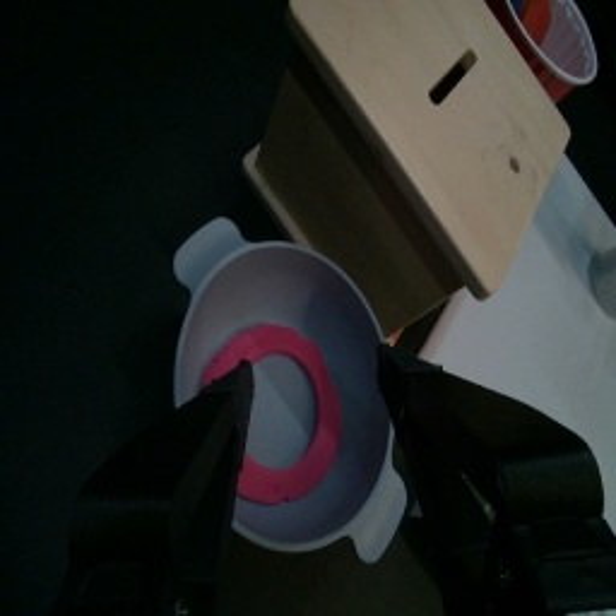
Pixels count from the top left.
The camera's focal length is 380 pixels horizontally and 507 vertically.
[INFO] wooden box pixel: (422, 145)
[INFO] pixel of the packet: No packet visible
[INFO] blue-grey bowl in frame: YES
